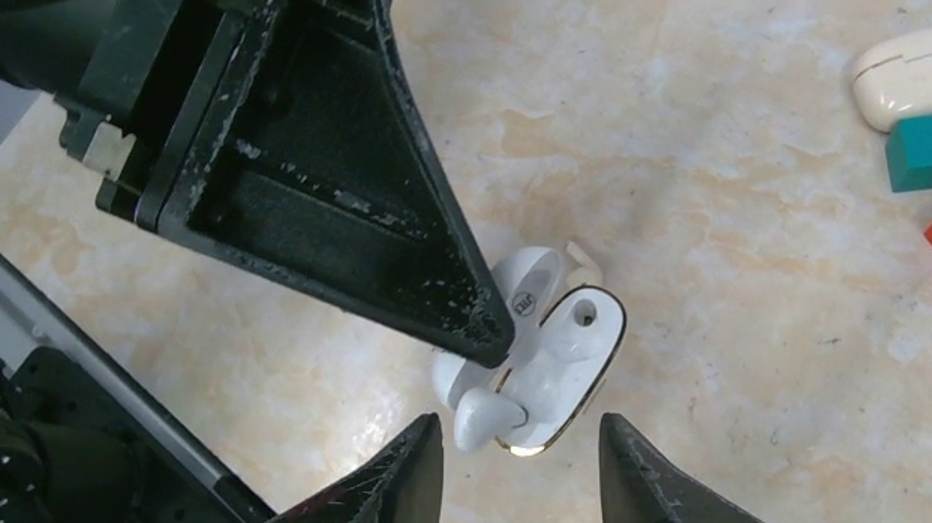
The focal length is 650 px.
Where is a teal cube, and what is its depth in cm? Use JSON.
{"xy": [928, 158], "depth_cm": 28.3}
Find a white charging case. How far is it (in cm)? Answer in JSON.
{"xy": [919, 72], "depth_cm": 29.5}
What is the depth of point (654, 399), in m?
0.31
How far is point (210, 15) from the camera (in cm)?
13.2
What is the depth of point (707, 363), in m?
0.31
